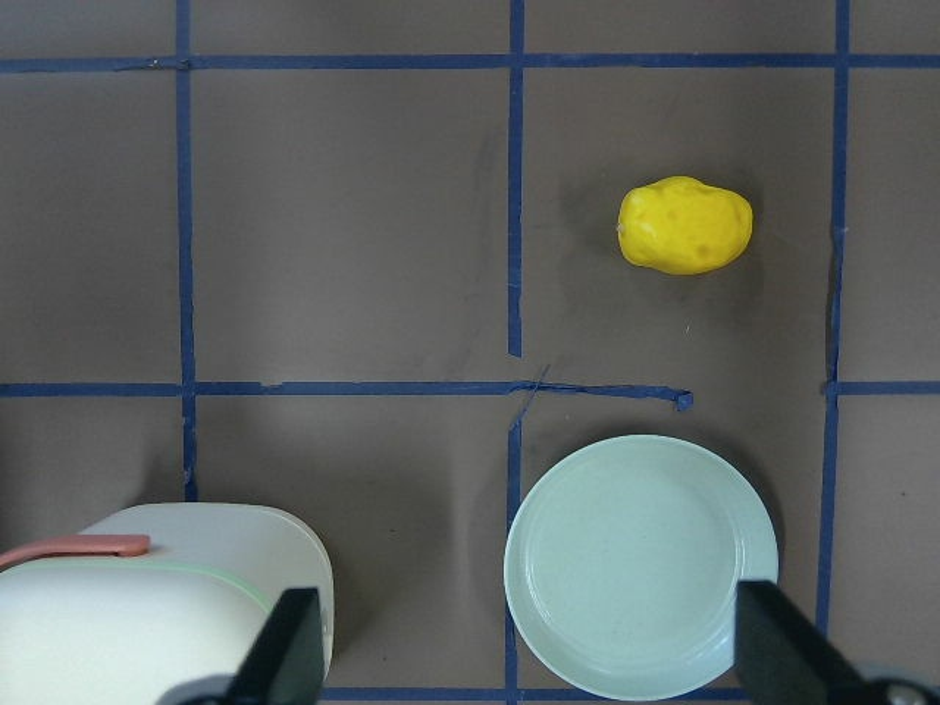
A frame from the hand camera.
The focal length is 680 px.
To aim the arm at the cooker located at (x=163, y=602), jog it 6.8 inches to the left and 3.5 inches down.
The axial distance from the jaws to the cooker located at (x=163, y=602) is 7.2 inches.
